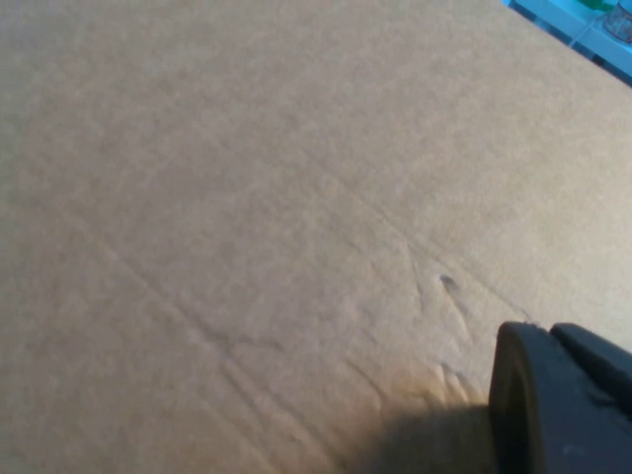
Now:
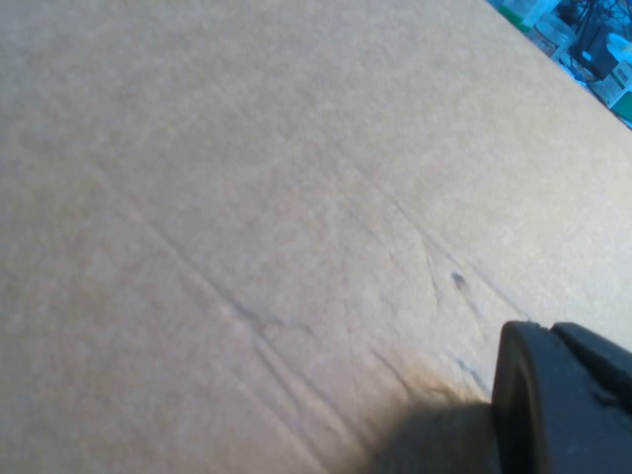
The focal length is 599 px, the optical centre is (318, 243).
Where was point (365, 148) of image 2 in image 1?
[350, 162]
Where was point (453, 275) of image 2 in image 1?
[442, 277]
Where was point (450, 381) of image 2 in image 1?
[431, 384]
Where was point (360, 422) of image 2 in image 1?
[328, 431]
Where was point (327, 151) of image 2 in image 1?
[308, 170]
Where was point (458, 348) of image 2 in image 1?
[443, 351]
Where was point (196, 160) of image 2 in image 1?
[173, 195]
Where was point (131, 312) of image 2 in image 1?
[101, 343]
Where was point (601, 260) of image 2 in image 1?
[619, 246]
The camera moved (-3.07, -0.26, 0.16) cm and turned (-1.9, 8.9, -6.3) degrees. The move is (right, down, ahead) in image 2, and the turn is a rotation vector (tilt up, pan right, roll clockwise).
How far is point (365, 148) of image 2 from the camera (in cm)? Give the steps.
Same point in image 1: (350, 162)
Lens distortion: small
Corrected for the turn = (350, 162) rotated by (1.9, -8.9, 6.3) degrees = (267, 140)
Parallax in x = 267 - 365 = -98 px
Pixels from centre = 267 - 318 = -51 px
Depth = (focal length · move right - pixels from centre · move ahead) / parallax = (599 · (-3.07) - (-51) · 0.16) / (-98) = (-1838.93 - (-8.16)) / (-98) = -1830.77 / (-98) = 18.7 cm
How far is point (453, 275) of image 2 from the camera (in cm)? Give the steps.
Same point in image 1: (442, 277)
Lens distortion: small
Corrected for the turn = (442, 277) rotated by (1.9, -8.9, 6.3) degrees = (344, 265)
Parallax in x = 344 - 453 = -109 px
Pixels from centre = 344 - 318 = 26 px
Depth = (focal length · move right - pixels from centre · move ahead) / parallax = (599 · (-3.07) - 26 · 0.16) / (-109) = (-1838.93 - 4.16) / (-109) = -1843.09 / (-109) = 16.9 cm
